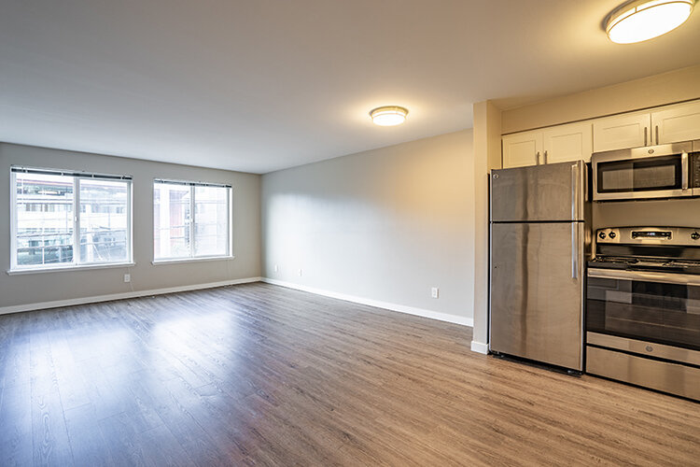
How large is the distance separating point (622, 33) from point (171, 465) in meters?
3.56

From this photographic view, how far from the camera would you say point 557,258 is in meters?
2.78

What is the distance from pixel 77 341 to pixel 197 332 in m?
1.22

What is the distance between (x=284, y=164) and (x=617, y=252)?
527 cm

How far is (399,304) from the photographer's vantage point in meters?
4.78

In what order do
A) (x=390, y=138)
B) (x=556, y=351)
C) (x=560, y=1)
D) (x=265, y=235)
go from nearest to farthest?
(x=560, y=1), (x=556, y=351), (x=390, y=138), (x=265, y=235)

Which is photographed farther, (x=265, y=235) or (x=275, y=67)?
(x=265, y=235)

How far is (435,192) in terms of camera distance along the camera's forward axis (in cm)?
435

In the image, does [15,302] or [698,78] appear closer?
[698,78]

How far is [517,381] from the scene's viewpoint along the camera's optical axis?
2611mm

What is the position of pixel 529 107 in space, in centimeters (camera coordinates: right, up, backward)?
(181, 126, -324)

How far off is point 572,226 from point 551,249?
255mm

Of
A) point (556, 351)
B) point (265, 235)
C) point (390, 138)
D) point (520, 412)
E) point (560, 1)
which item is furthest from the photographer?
point (265, 235)

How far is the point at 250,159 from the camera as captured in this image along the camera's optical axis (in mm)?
5820

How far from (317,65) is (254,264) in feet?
18.6

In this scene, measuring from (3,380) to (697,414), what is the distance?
5159mm

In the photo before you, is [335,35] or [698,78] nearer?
[335,35]

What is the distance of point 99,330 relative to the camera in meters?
3.95

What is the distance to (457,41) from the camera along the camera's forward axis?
2.17 m

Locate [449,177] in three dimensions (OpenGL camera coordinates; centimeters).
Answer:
(130, 73, -421)

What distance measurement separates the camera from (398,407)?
2244 millimetres

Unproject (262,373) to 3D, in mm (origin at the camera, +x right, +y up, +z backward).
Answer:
(-759, -1213, -2797)

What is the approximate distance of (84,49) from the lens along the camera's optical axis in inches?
87.8
